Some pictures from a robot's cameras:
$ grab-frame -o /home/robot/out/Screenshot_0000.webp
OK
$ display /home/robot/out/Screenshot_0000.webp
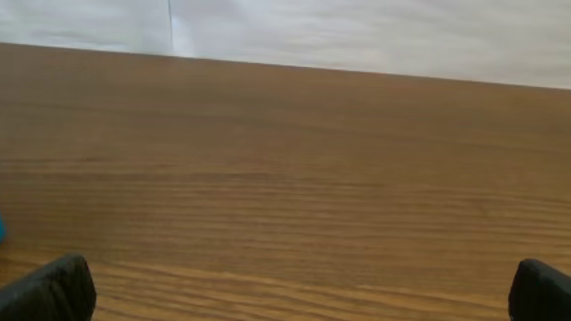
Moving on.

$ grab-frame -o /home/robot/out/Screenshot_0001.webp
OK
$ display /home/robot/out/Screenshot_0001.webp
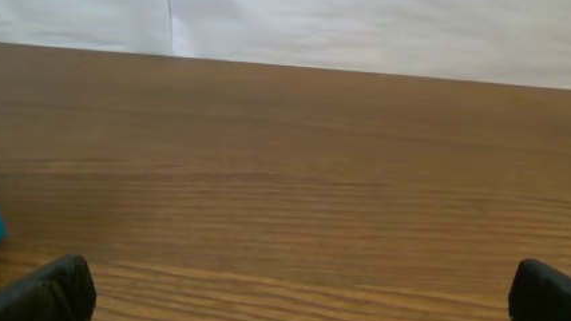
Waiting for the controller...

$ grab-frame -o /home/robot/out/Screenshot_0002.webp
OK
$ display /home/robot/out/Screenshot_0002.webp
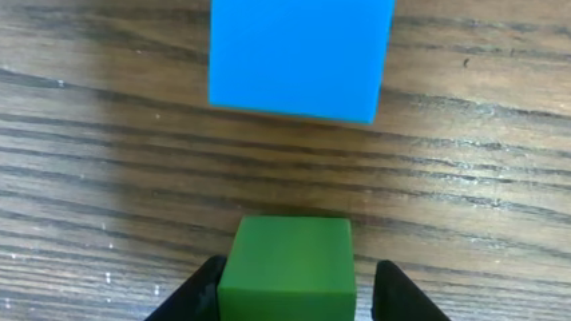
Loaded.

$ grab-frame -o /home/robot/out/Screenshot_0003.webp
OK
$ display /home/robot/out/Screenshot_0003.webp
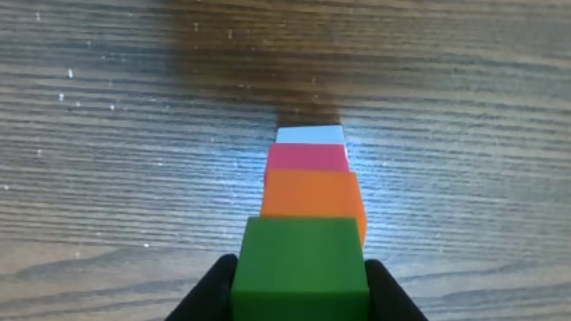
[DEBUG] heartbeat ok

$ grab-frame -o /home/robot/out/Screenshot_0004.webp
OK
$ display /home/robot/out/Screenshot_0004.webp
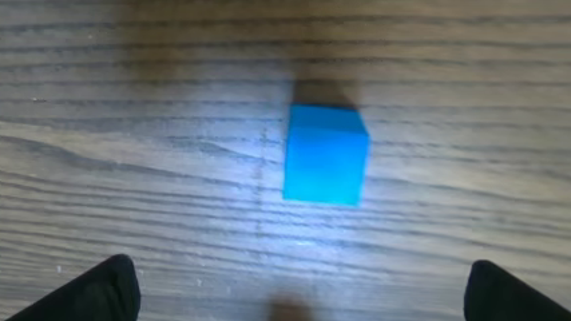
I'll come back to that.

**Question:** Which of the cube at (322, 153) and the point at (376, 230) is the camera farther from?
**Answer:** The point at (376, 230)

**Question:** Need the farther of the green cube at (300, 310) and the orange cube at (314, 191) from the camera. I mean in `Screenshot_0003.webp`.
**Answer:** The orange cube

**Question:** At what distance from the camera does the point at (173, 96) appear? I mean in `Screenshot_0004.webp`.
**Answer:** 159 millimetres

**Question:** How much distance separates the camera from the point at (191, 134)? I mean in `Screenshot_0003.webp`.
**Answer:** 178 millimetres

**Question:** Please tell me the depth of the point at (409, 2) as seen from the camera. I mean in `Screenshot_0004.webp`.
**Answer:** 149 millimetres

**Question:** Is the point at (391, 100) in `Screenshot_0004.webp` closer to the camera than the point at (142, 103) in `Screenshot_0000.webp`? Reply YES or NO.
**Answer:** YES

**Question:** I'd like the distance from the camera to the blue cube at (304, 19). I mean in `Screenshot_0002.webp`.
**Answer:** 63 millimetres

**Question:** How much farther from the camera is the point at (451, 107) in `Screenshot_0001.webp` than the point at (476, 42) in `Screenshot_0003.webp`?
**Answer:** 384 millimetres

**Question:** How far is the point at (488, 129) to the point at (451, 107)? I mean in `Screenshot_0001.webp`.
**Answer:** 59 millimetres

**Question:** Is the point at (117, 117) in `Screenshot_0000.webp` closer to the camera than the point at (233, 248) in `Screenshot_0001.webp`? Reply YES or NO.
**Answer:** NO

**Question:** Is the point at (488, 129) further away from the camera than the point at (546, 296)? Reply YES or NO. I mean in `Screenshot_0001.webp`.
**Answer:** YES

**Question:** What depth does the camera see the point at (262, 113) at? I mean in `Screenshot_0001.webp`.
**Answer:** 514 millimetres

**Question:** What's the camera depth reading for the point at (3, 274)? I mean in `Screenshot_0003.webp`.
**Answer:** 208 millimetres

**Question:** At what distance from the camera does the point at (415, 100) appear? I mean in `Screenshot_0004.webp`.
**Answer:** 159 millimetres

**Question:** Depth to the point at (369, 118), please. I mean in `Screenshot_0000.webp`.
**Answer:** 514 millimetres

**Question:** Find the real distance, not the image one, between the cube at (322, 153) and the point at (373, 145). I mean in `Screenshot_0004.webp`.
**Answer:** 33 millimetres

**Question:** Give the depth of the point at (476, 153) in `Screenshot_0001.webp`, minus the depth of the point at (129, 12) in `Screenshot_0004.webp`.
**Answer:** 307 millimetres

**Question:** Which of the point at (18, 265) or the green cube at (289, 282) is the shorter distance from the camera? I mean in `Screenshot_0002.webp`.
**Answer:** The green cube at (289, 282)

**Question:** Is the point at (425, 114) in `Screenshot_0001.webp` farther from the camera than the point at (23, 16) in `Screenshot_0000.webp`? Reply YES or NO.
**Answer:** NO

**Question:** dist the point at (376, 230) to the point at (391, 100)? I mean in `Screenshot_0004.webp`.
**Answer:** 54 millimetres

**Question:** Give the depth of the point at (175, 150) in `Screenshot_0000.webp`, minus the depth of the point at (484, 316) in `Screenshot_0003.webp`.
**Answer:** 239 millimetres

